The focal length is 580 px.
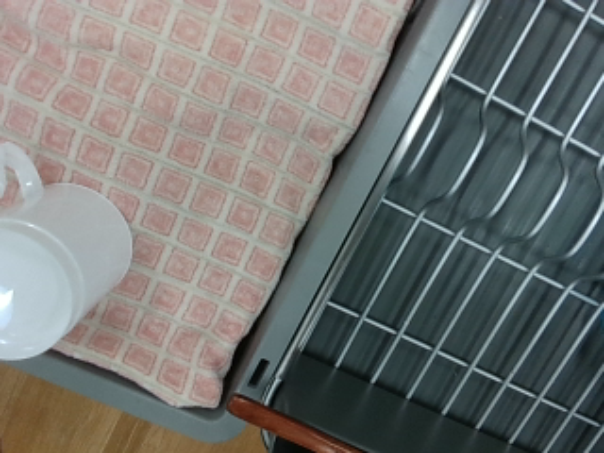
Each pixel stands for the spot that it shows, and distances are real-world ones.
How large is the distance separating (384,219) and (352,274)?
0.047 m

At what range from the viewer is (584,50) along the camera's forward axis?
1.294ft

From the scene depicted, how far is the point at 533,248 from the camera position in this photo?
1.400 ft

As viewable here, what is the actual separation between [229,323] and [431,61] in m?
0.190

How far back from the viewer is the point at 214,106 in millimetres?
327

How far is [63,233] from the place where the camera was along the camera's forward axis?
27.7 cm

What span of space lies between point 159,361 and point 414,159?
0.215 meters

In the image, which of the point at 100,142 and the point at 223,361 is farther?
the point at 223,361

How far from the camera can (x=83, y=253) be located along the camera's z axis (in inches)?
11.14

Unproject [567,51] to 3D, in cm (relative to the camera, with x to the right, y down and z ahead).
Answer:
(17.2, -11.7, 39.2)

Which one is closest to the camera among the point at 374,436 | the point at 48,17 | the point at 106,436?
the point at 48,17

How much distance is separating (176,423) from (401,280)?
0.602ft

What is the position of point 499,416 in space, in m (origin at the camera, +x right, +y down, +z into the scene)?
(0.146, 0.149, 0.454)

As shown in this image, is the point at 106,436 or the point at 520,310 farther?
the point at 106,436

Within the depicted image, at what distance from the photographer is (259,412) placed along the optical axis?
0.982ft

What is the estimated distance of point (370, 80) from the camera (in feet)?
1.055

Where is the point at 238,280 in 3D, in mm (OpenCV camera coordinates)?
(-44, 33, 350)

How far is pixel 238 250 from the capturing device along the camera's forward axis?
0.347 m

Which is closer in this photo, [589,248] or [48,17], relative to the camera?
[48,17]

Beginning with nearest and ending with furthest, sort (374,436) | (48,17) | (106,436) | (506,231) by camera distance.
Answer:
1. (48,17)
2. (374,436)
3. (506,231)
4. (106,436)

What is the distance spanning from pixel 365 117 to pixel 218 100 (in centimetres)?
8.4

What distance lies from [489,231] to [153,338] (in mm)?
245

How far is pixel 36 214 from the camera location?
282mm
